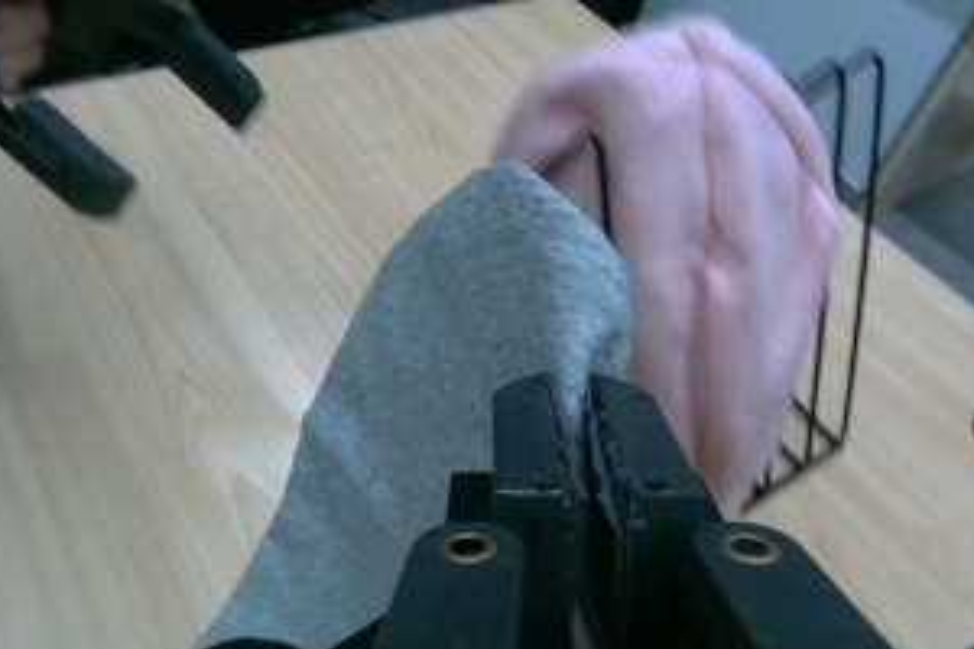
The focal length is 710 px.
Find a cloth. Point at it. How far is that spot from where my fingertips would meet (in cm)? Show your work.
Where the fingertips would meet: at (564, 430), depth ≈ 11.2 cm
Cloth: at (699, 118), depth ≈ 22.4 cm
Forward = object depth - fingertip depth = 22.4 - 11.2 = 11.2 cm
Right of the fingertips ≈ 5.2 cm
Down from the fingertips ≈ -9.3 cm
Straight-line distance = √(forward² + right² + down²) = √(11.2² + 5.2² + (-9.3)²) = 15.5 cm
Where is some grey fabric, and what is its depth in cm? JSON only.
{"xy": [498, 300], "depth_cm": 13.2}
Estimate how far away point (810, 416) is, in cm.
39.8
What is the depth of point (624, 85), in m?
0.22
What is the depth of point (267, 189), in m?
0.46
